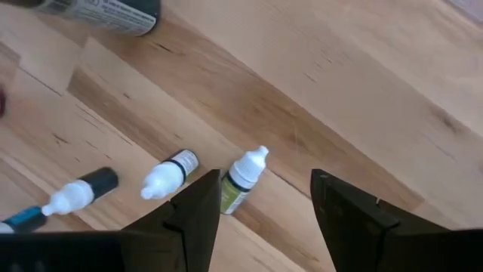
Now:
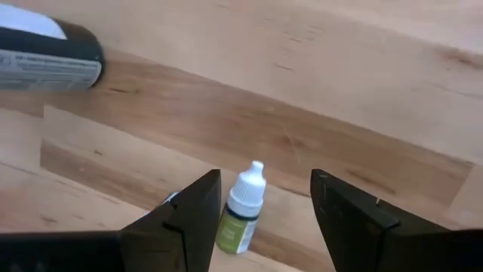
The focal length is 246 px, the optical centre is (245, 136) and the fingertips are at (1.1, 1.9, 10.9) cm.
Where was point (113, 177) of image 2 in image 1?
[134, 120]
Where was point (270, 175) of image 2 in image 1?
[270, 161]
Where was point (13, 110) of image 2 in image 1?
[58, 32]
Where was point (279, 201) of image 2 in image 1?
[269, 183]
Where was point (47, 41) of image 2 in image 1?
out of view
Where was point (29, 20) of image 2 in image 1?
out of view
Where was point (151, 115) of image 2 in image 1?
[186, 79]
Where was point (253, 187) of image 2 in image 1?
[254, 166]
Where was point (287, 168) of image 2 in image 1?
[285, 160]
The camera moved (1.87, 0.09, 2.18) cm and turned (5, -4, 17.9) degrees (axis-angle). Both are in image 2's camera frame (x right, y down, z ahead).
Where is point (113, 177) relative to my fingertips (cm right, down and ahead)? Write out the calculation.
In image 1: (134, 120)
Lens distortion: small
With the camera's turn undone = (134, 120) rotated by (-5, 4, -17.9) degrees = (157, 173)
Disparity in x = 157 − 113 = 44 px
Pixels from centre = 157 − 245 = -88 px
Depth = (focal length × move right − pixels from centre × move ahead) / disparity = (246 × 1.87 − (-88) × 2.18) / 44 = (460.02 − (-191.84)) / 44 = 651.86 / 44 = 14.8 cm
Right of the camera = (x − centre x) × depth / focal length = (113 − 245) × 14.8 / 246 = -7.9 cm
Down from the camera = (y − centre y) × depth / focal length = (177 − 136) × 14.8 / 246 = 2.5 cm
Offset = (right, down, depth) − fingertips = (-7.9, 2.5, 14.8) − (1.1, 1.9, 10.9) = (-9.0, 0.6, 3.9) cm
Between the fingers? no
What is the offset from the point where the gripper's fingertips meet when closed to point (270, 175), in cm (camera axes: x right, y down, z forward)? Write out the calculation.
In image 1: (270, 161)
Lens distortion: small
With the camera's turn undone = (270, 161) rotated by (-5, 4, -17.9) degrees = (298, 171)
Disparity in x = 298 − 270 = 28 px
Pixels from centre = 298 − 245 = 53 px
Depth = (focal length × move right − pixels from centre × move ahead) / disparity = (246 × 1.87 − 53 × 2.18) / 28 = (460.02 − 115.54) / 28 = 344.48 / 28 = 12.3 cm
Right of the camera = (x − centre x) × depth / focal length = (270 − 245) × 12.3 / 246 = 1.2 cm
Down from the camera = (y − centre y) × depth / focal length = (175 − 136) × 12.3 / 246 = 2.0 cm
Offset = (right, down, depth) − fingertips = (1.2, 2.0, 12.3) − (1.1, 1.9, 10.9) = (0.1, 0.1, 1.4) cm
Between the fingers? maybe
